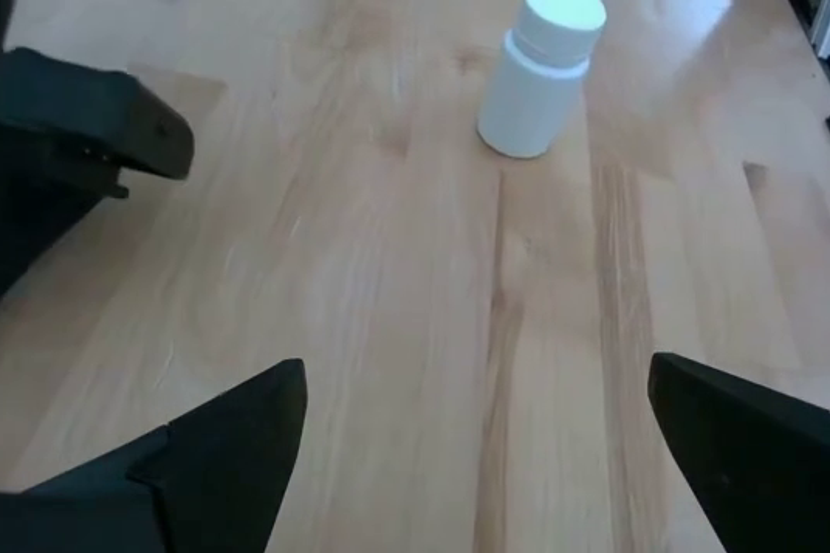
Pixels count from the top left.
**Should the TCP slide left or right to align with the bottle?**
right

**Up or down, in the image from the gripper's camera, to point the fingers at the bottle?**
up

